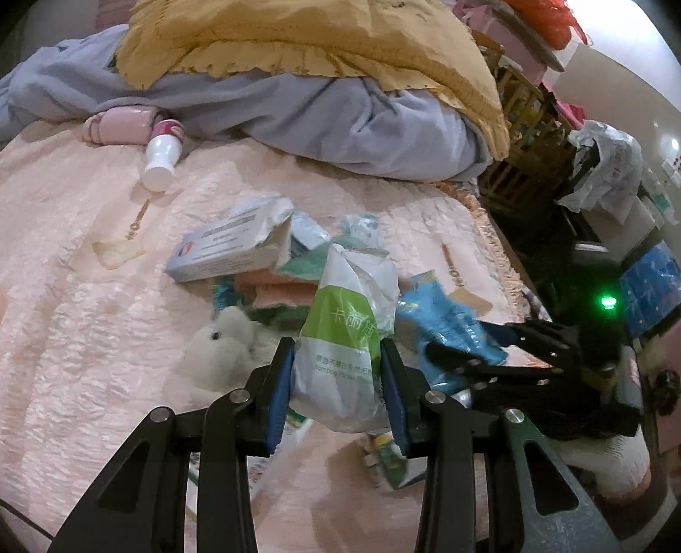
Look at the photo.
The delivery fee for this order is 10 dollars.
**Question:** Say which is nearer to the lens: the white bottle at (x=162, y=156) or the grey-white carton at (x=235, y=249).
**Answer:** The grey-white carton.

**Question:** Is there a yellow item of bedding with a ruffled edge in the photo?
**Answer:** Yes, there is.

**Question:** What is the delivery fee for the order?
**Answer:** The delivery fee is 10 dollars.

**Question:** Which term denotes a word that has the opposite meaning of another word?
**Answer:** An antonym.

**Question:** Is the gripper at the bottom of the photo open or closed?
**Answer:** The gripper is partly open, with a white and green package between its jaws.

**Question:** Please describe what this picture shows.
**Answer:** The picture shows a robotic gripper above a bed with a pale pink quilt, on which various packages, a small box, a white bottle and a plush toy are lying, while another gripper is visible to the right.

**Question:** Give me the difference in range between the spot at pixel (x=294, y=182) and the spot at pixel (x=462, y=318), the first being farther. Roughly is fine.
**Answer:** About 12 cm.

